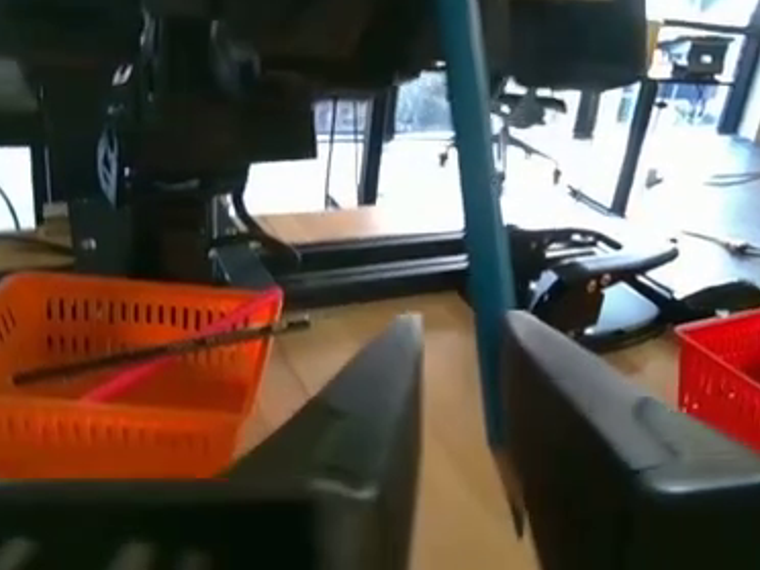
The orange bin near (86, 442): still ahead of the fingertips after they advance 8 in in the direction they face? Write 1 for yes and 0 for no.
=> 0
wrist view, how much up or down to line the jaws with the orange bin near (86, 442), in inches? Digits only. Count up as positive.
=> -5.4
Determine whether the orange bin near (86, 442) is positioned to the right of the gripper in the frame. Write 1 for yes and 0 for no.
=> 0
